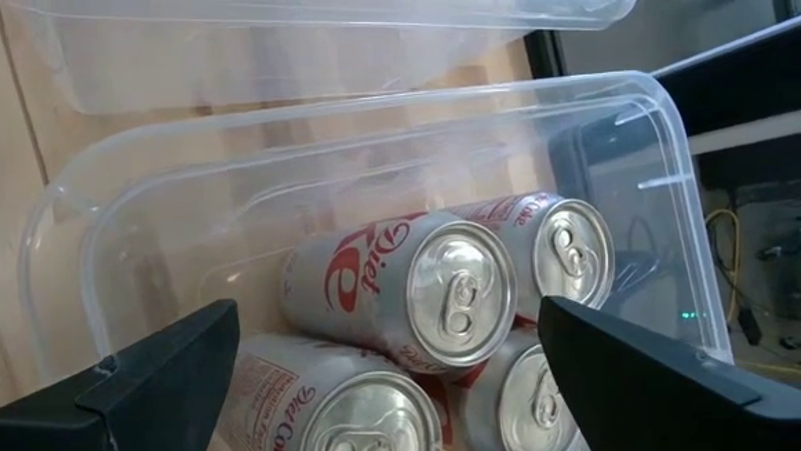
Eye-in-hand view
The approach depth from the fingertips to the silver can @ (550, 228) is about 91 millimetres.
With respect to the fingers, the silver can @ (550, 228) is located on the right.
